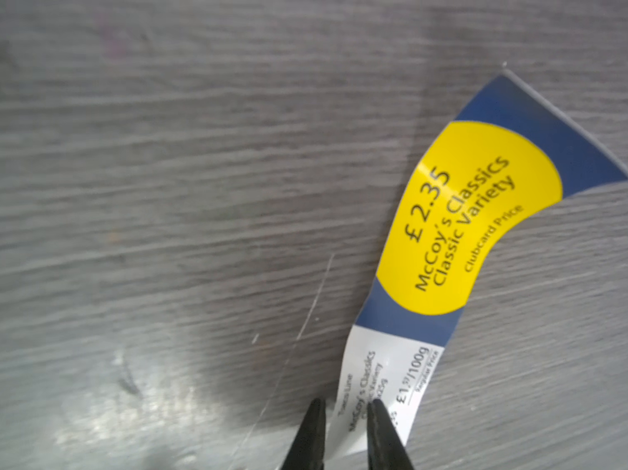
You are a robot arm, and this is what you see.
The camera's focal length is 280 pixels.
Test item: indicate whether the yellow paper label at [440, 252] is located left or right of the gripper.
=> Right
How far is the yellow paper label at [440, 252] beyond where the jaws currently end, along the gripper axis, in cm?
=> Roughly 1.6 centimetres
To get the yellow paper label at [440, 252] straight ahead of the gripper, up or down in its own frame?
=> Up
